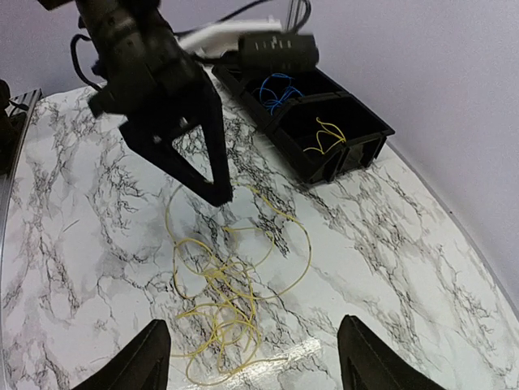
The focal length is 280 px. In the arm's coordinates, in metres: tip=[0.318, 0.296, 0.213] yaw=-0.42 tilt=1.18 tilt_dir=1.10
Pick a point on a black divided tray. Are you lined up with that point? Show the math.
Black divided tray: at (293, 127)
Going straight down, the gripper lands at: (230, 374)
Error right in the image ≈ 0.090 m
Error up in the image ≈ 0.368 m
Image right, in the arm's axes = (cos(yaw), sin(yaw)) = (cos(-0.42), sin(-0.42)) = (0.913, -0.408)
Image up, in the arm's axes = (-sin(yaw), cos(yaw)) = (0.408, 0.913)
Move = error right · image right + error up · image up = 0.090 · (0.913, -0.408) + 0.368 · (0.408, 0.913) = (0.232, 0.299) m
Goal = tip + move = (0.318, 0.296) + (0.232, 0.299) = (0.550, 0.595) m
Length of the move = √(0.232² + 0.299²) = 0.378 m
Lined up (within 0.02 m)? 0.378 ≥ 0.02, so no
